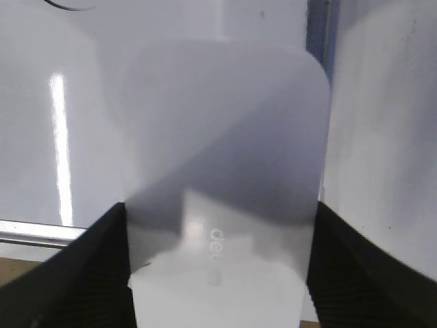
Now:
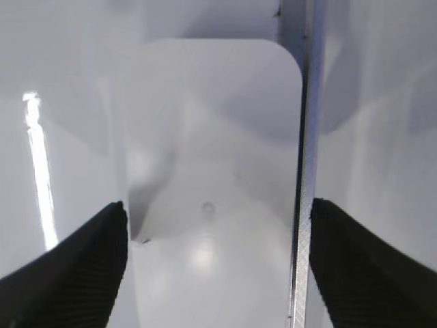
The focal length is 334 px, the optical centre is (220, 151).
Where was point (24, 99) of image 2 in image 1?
out of view
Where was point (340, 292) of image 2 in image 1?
on the gripper
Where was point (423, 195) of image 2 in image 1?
out of view
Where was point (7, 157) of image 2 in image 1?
out of view
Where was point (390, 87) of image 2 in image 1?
out of view
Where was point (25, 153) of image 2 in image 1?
out of view
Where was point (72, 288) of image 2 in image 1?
on the gripper
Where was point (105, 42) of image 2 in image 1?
out of view
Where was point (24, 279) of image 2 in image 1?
on the gripper
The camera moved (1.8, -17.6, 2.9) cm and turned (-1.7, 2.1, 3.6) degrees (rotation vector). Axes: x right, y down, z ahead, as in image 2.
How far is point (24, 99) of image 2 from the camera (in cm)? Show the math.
Same point in image 1: out of view, so can't triangulate
Depth ≈ 16.1 cm
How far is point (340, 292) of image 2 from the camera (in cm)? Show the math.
Same point in image 1: it moves with the camera, so can't triangulate
Depth ≈ 9.5 cm
